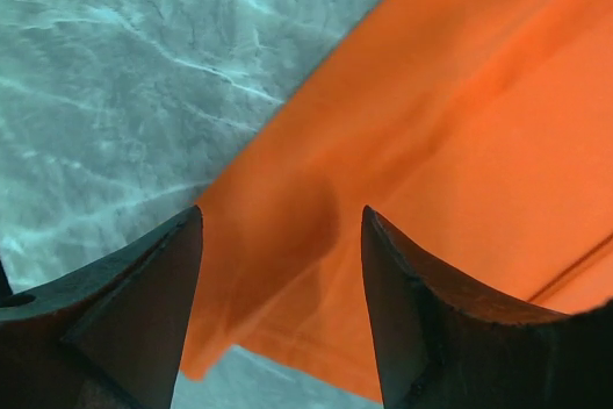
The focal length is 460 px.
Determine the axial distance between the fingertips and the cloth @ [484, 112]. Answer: 56 millimeters
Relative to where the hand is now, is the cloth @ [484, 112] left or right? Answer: right
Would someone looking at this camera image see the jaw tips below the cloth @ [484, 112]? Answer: yes
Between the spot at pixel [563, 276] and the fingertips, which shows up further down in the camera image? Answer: the spot at pixel [563, 276]
